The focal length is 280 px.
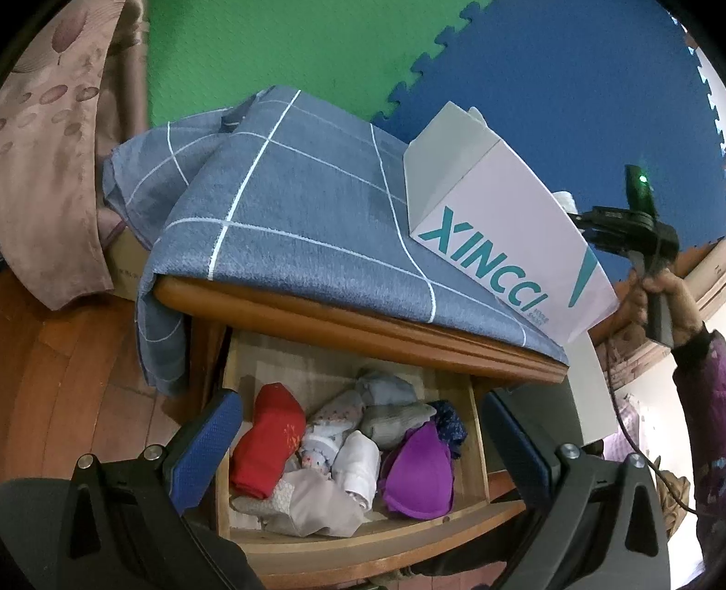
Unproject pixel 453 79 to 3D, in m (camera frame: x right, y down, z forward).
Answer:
(0.164, -0.396, 0.387)

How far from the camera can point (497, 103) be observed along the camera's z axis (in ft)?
1.34

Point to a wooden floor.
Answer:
(65, 386)

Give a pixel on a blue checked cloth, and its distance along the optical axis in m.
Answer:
[295,193], 0.183 m

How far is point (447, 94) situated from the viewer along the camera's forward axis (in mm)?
414

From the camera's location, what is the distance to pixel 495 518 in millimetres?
241

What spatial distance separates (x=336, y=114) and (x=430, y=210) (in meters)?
0.25

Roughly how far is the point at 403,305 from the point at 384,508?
29.7 centimetres

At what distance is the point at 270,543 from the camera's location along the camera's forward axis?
0.560ft

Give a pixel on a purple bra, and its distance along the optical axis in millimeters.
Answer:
(419,476), 284 millimeters

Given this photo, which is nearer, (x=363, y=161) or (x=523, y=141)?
(x=363, y=161)

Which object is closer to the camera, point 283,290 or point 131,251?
point 283,290

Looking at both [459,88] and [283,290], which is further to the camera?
[459,88]

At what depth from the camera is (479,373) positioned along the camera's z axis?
0.23 m

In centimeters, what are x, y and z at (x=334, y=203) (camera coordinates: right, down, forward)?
(-2.1, -6.8, 20.2)

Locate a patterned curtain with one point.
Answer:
(49, 158)

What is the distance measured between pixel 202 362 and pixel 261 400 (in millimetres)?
74

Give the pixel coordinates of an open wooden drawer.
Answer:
(365,533)

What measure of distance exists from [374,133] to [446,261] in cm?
26.0

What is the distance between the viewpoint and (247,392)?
303mm

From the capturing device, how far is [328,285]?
14.2cm

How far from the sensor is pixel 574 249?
0.22 m
